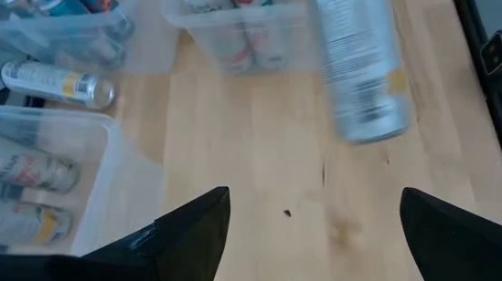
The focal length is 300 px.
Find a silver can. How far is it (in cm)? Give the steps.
Pixel: (43, 80)
Edges: (54, 99), (61, 68)
Size in the image = sqrt((61 - 54)**2 + (99 - 68)**2) = 32 px
True size ~ 5.1 cm
Depth = focal length * true size / size in the image = 300 * 5.1 / 32 = 47.8 cm
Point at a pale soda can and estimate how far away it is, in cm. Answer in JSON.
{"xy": [21, 223], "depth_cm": 36.1}
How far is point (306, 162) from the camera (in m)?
0.420
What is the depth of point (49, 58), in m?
0.477
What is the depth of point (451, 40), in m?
0.450
